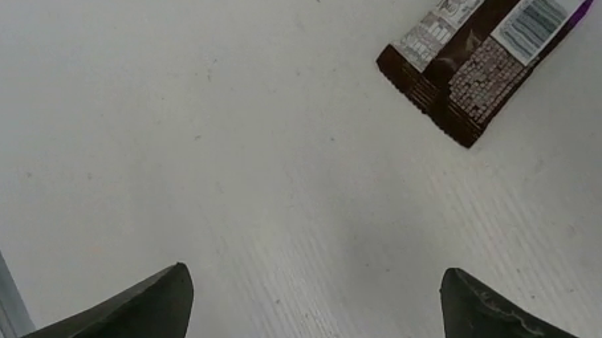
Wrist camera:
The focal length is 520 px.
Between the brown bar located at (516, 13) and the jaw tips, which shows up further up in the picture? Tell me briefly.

In the picture, the brown bar located at (516, 13) appears further up.

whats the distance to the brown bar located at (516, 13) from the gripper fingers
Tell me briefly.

Around 0.164 m, I'd say.

